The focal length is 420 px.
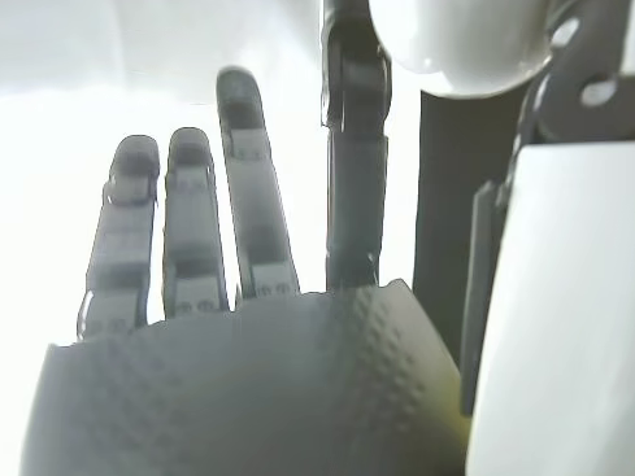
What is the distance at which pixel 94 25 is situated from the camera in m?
0.28

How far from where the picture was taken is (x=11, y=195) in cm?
27.0

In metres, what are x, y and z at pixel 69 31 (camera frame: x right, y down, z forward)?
(-0.150, -0.125, 0.268)

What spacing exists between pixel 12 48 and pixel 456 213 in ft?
1.65

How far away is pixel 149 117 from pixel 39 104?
0.07 metres

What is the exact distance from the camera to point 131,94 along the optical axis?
302 mm

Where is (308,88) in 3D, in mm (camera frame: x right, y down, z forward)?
(-8, -136, 395)

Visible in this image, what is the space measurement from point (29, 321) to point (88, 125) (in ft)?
0.45

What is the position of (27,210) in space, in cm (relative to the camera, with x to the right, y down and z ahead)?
(-18.5, -1.7, 27.7)

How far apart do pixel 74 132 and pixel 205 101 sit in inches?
3.79

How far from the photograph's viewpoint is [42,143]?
0.28 metres

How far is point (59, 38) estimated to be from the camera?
0.27 m

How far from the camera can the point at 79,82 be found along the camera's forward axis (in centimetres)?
28.0

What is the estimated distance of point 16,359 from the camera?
0.28m

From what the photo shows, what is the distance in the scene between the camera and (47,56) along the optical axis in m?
0.27

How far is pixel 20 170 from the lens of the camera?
27.1cm

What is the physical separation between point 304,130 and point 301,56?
0.06m
